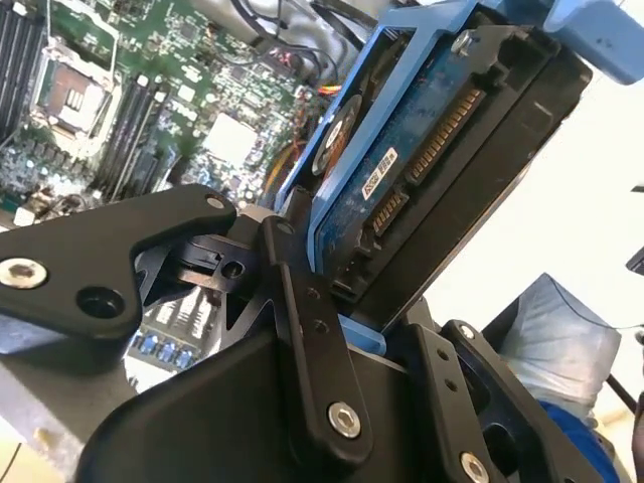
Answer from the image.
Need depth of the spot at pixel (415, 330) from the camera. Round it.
10 cm
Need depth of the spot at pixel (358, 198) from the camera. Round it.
11 cm
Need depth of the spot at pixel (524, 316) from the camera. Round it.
95 cm
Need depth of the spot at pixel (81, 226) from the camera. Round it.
8 cm
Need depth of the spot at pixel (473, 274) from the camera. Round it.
56 cm
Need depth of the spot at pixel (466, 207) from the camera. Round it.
9 cm
